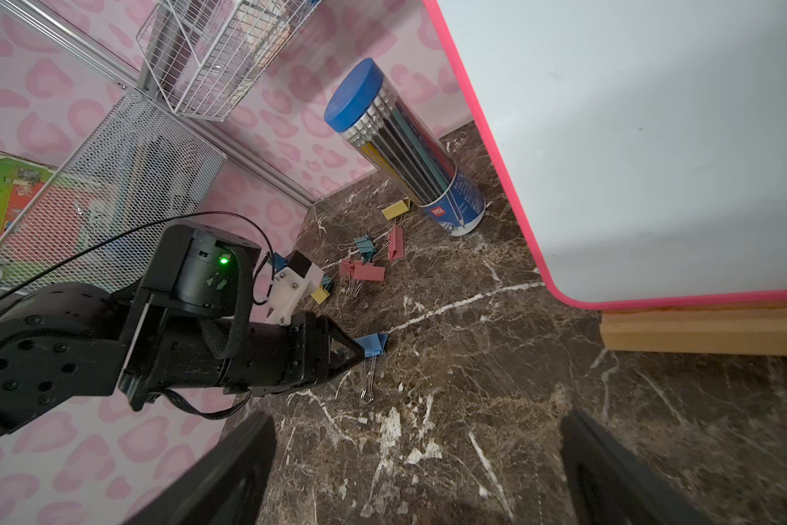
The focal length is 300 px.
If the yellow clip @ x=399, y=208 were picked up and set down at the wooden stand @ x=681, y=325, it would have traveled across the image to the right.
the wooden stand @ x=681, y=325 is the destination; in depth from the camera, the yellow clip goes closer
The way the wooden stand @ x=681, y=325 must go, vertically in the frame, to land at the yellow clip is up.
